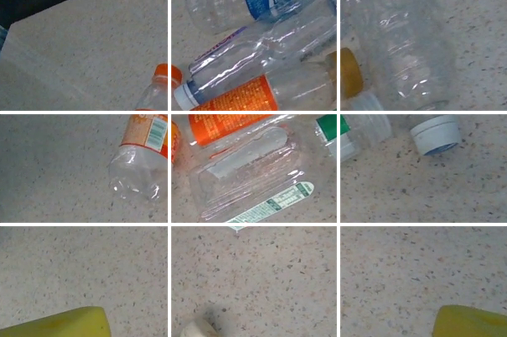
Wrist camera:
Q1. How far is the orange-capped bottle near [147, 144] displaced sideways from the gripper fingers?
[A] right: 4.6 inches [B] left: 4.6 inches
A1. B

